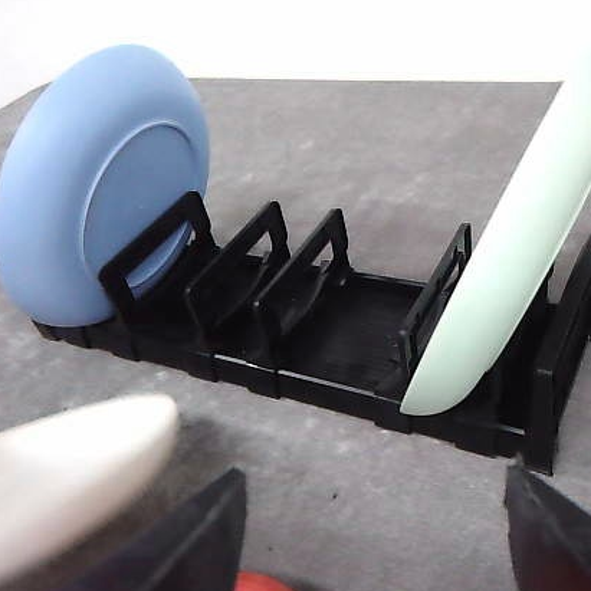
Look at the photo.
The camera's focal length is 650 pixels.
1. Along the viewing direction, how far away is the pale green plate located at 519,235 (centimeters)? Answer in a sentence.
The distance between the lens and the pale green plate located at 519,235 is 24.4 centimeters.
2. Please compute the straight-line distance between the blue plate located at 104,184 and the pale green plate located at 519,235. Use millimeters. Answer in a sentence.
The distance of the blue plate located at 104,184 from the pale green plate located at 519,235 is about 281 millimeters.
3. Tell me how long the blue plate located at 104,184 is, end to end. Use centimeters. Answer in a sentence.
The actual length of the blue plate located at 104,184 is close to 18.2 centimeters.
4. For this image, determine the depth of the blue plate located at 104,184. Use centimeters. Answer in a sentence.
The blue plate located at 104,184 sits 40.6 centimeters from the camera.
